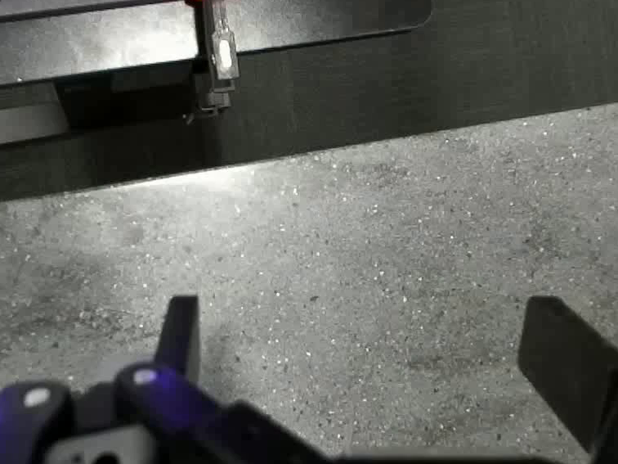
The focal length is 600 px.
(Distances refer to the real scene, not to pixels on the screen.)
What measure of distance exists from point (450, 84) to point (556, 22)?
1.187ft

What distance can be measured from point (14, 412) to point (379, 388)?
14.71 inches

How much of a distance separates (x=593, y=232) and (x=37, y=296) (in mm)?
423

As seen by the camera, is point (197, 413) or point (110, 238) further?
point (110, 238)

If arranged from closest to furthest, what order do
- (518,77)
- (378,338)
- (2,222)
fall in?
1. (2,222)
2. (378,338)
3. (518,77)

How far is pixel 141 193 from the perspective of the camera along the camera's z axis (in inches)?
15.05

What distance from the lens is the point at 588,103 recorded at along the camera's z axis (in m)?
1.74

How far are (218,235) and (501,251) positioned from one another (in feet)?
0.72

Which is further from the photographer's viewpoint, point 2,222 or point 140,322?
point 140,322

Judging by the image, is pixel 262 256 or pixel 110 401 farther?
pixel 262 256

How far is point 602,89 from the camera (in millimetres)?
1749

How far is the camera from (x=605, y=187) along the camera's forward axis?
1.663ft

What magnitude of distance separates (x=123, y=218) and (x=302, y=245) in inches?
4.86

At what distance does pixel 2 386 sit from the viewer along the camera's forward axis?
355 millimetres

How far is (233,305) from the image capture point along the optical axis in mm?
405

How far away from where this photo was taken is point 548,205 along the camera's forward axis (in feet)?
1.60

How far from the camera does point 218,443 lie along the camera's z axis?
3.42 inches

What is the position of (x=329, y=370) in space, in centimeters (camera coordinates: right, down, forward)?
(1.4, 9.9, 43.1)

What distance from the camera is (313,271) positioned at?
424mm

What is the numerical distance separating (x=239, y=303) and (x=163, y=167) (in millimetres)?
1003

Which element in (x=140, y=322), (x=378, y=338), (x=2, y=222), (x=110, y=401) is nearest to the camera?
(x=110, y=401)

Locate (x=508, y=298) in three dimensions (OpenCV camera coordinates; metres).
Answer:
(0.153, 0.052, 0.481)

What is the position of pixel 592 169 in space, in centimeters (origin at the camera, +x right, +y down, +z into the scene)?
(22.1, -4.8, 50.2)
